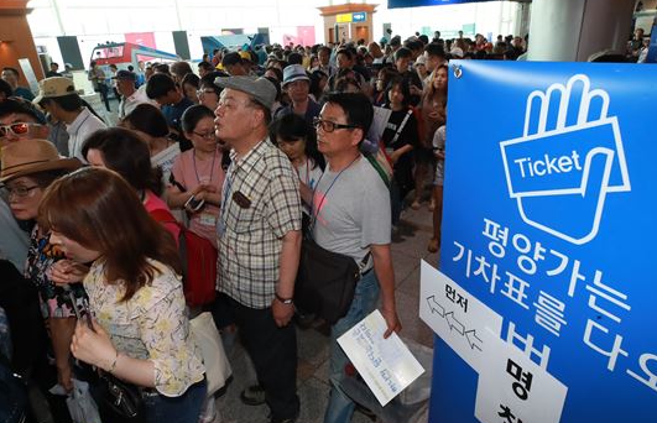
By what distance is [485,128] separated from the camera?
3.32ft

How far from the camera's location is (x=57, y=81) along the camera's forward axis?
130 inches

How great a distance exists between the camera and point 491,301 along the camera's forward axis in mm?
1129

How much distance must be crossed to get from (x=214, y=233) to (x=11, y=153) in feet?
3.69

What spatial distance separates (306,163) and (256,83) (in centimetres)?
88

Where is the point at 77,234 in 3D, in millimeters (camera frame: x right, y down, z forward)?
(-793, 73, 1191)

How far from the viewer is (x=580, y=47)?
4.32m

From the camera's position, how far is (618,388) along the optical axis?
89 centimetres

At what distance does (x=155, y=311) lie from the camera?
48.7 inches

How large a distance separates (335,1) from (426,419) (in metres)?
31.9

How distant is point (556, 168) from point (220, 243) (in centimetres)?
151

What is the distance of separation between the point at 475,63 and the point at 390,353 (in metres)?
1.16

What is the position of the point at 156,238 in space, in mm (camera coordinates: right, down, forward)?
(-605, 94, 1337)

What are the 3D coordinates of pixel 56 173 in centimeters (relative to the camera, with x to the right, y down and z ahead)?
(-132, -18, 184)

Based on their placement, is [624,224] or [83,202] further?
[83,202]

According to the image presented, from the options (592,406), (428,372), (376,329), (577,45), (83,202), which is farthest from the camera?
(577,45)

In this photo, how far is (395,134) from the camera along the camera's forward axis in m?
4.00

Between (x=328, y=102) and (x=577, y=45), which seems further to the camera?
(x=577, y=45)

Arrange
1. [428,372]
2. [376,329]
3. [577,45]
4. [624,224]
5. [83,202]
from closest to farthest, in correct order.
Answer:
[624,224], [83,202], [376,329], [428,372], [577,45]

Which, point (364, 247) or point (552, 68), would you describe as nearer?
point (552, 68)

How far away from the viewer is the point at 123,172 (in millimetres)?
1778

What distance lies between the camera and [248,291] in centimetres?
186

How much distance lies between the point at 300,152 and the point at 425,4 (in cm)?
1322
